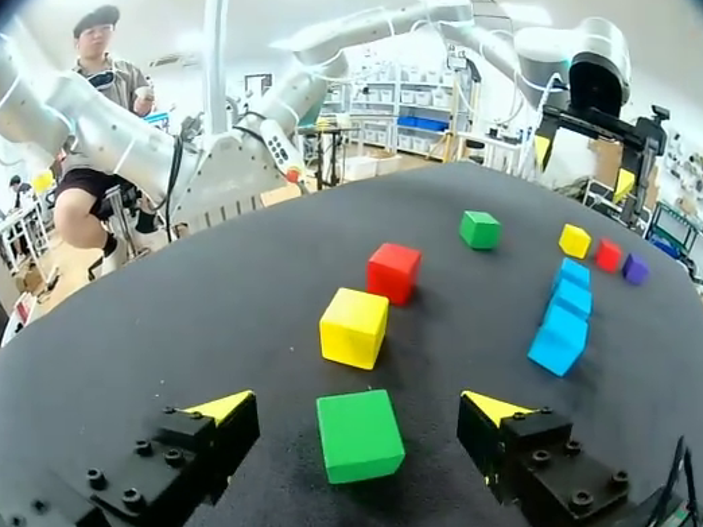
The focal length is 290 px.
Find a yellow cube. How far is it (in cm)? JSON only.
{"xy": [356, 326], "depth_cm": 13.9}
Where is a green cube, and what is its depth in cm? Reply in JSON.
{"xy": [361, 437], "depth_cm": 9.4}
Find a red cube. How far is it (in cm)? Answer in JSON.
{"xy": [393, 271], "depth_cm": 18.5}
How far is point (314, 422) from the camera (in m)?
0.13
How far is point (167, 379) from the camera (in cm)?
13.3
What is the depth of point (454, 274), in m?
0.24
